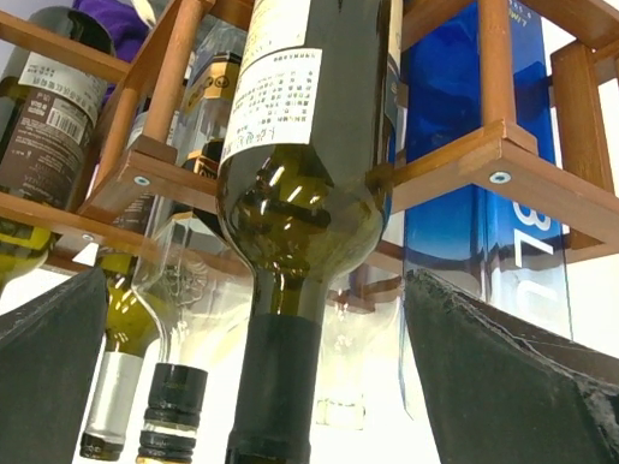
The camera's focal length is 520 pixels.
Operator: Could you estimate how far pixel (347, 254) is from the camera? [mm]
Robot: Pixel (347, 254) sits about 206 mm away.
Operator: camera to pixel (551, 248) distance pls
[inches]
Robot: That's 10.4 in.
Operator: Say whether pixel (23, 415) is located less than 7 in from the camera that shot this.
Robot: yes
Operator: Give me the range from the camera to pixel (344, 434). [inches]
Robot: Somewhere near 15.2 in.
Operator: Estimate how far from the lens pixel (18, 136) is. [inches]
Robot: Roughly 13.0 in from the viewpoint.
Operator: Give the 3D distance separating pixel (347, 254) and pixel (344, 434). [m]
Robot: Roughly 0.229 m in a straight line.
